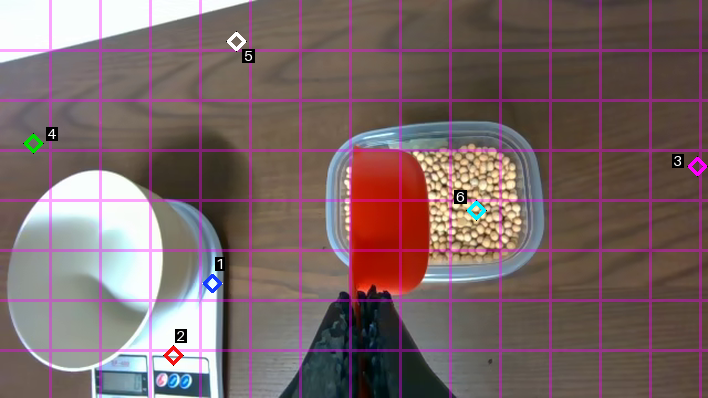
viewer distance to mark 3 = 0.30 m
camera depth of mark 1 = 0.36 m
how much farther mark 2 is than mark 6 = 0.08 m
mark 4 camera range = 0.49 m
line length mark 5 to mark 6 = 0.34 m
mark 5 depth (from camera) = 0.43 m
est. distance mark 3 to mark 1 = 0.44 m
